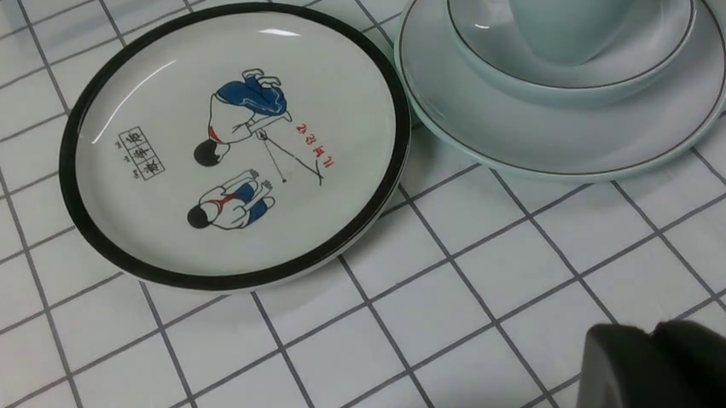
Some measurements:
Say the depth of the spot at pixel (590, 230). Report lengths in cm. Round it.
39
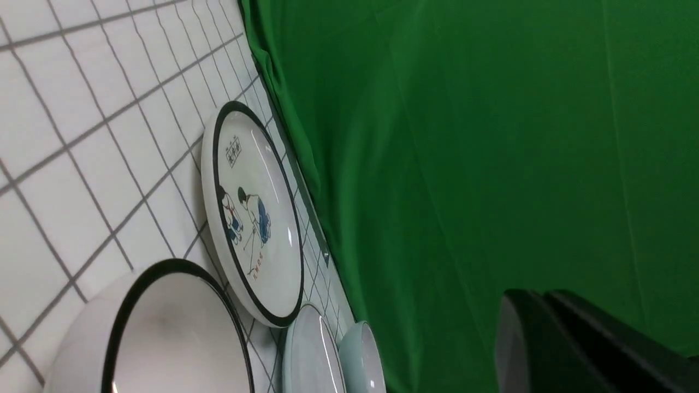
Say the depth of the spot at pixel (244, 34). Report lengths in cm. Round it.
58
